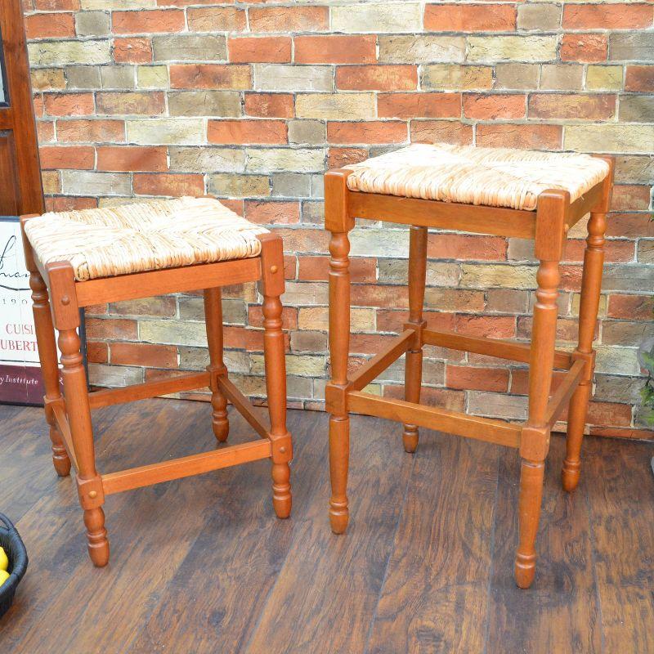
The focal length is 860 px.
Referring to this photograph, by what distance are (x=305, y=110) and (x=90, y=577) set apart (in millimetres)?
1205

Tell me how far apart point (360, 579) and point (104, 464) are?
78 centimetres

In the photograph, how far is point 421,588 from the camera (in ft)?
5.55

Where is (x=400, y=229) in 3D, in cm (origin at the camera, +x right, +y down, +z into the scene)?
(19, -25, 220)

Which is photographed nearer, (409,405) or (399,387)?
(409,405)

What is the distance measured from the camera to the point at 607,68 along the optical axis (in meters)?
1.97

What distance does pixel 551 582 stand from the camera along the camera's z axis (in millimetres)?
1699

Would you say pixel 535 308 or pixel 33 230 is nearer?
pixel 535 308

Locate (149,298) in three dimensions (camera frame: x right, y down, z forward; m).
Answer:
(-0.49, -0.08, 2.39)

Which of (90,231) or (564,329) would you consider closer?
(90,231)

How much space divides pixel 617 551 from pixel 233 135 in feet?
4.42

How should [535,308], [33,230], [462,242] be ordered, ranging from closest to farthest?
[535,308]
[33,230]
[462,242]

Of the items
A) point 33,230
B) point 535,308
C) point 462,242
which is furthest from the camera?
point 462,242

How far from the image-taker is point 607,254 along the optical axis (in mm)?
2096

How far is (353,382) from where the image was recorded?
1.77 meters

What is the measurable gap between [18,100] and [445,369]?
54.4 inches

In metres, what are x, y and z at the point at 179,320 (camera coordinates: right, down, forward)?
(-0.41, -0.02, 2.41)

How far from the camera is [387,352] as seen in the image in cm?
192

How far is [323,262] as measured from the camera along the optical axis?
2264 mm

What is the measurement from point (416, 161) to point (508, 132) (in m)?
0.45

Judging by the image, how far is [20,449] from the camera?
7.33ft

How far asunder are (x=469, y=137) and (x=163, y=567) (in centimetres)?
122

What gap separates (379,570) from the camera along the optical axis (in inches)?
68.7
